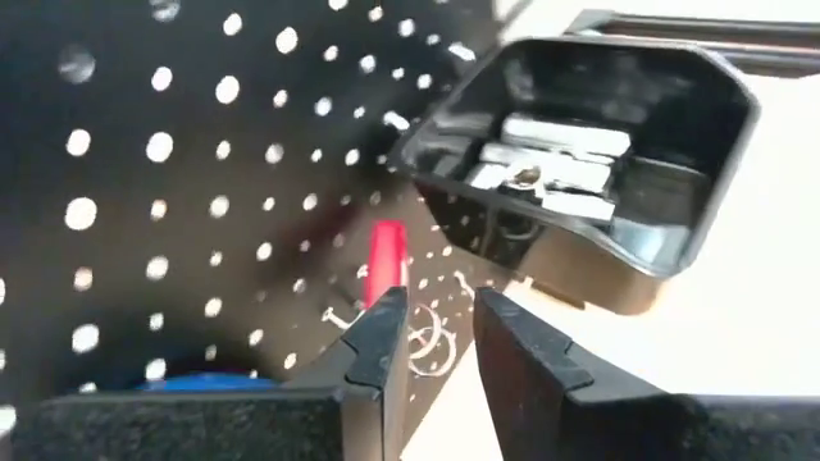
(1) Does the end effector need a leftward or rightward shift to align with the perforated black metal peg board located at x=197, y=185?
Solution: left
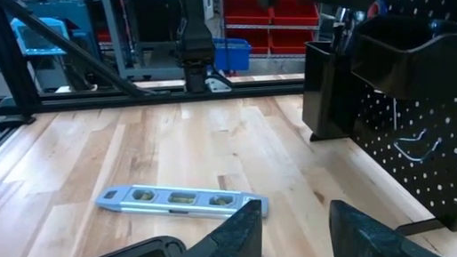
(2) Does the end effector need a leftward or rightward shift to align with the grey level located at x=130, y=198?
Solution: left
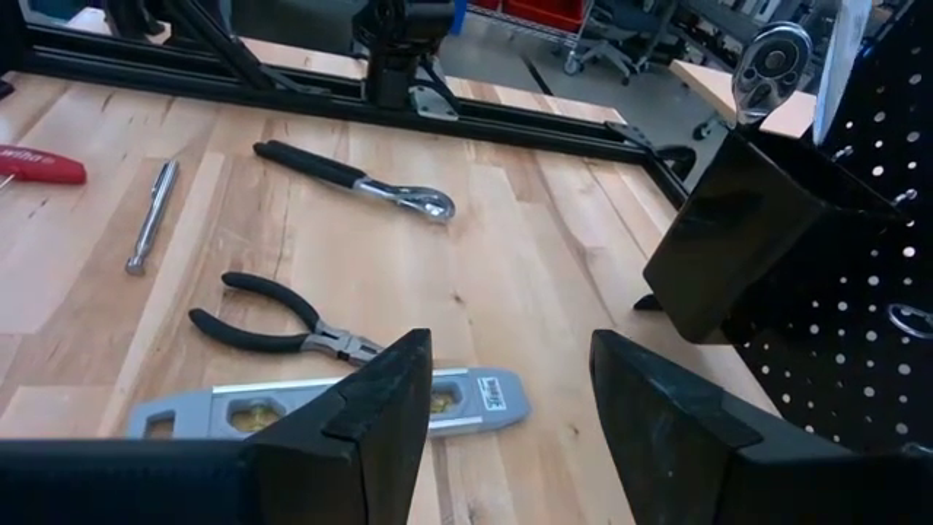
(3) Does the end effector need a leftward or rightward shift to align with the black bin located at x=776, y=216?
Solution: right
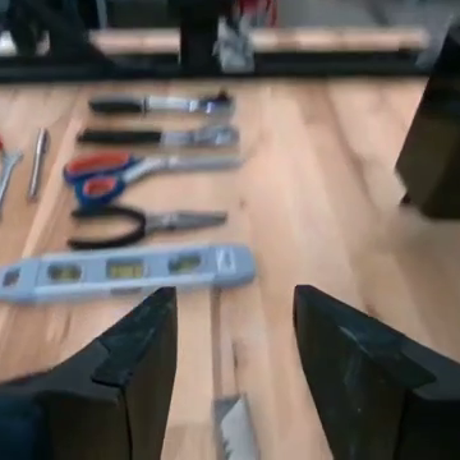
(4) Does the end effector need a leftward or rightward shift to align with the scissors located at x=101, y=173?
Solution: left
